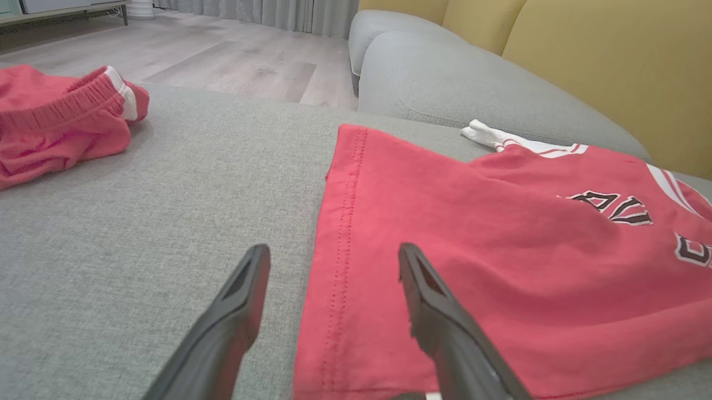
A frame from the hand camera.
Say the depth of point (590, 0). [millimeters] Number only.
1054

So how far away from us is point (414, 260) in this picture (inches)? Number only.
4

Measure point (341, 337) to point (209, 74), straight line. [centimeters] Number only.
187

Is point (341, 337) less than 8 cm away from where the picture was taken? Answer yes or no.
no

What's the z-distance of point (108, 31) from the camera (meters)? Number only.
2.09

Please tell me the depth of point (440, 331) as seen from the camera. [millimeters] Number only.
77

